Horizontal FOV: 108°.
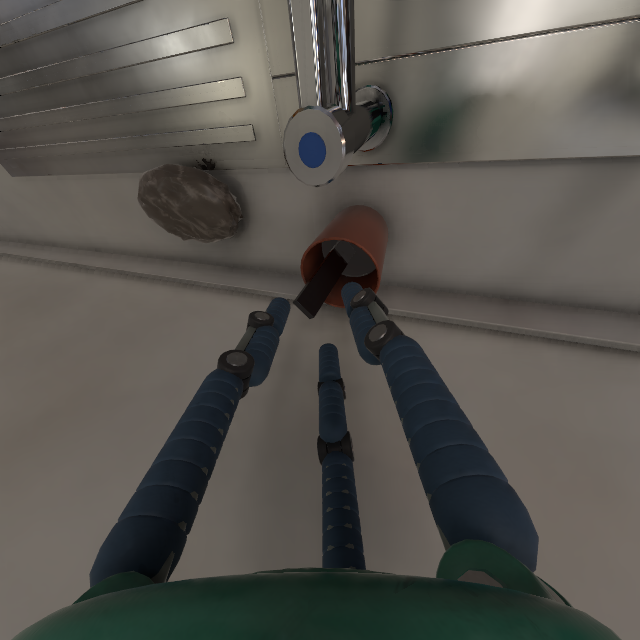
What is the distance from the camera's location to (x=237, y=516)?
6.41 inches

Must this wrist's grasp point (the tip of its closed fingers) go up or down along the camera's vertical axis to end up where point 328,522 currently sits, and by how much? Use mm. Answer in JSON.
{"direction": "down", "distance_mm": 77}

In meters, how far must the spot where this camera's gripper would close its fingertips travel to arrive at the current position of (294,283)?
0.190

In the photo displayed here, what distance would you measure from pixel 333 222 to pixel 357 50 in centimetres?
12.5

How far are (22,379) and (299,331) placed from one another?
333mm

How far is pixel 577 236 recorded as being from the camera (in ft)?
0.713

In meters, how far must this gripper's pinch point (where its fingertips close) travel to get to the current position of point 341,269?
0.118

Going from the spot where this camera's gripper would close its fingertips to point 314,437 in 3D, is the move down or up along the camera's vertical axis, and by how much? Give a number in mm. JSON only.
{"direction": "down", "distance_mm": 97}

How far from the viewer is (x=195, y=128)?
0.260 m

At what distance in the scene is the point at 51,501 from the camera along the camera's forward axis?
0.589ft

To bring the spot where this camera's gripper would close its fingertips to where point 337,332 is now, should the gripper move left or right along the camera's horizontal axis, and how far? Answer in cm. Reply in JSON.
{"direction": "right", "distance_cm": 2.1}

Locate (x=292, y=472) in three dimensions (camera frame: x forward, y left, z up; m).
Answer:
(0.179, 0.022, -0.119)

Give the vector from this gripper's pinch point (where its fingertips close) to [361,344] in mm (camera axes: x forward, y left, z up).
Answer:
(-69, -18, -6)

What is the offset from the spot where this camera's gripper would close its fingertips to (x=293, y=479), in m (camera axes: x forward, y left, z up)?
(0.009, 0.020, -0.118)

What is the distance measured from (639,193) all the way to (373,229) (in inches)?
8.32

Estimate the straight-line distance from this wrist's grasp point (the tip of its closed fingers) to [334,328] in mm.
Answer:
121

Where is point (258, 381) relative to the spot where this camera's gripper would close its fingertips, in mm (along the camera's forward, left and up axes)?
(-65, 28, -23)

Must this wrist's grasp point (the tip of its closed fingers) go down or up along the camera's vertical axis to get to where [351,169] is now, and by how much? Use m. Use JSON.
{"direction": "up", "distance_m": 0.162}

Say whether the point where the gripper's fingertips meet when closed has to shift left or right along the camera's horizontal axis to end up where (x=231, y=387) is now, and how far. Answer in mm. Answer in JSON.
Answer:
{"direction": "left", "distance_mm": 33}

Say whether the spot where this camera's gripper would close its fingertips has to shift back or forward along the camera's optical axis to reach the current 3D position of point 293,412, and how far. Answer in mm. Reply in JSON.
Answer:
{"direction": "forward", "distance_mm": 47}
